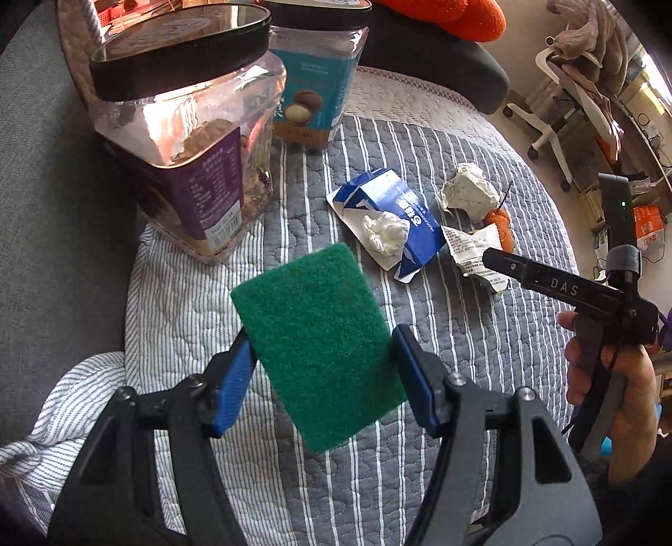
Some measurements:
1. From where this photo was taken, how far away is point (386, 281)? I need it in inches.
8.6 in
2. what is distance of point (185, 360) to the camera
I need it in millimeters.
164 mm
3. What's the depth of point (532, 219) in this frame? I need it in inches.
11.7 in
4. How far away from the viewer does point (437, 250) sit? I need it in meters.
0.218 m
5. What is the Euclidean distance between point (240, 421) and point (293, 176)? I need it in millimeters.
216 mm
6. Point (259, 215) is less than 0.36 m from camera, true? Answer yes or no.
yes
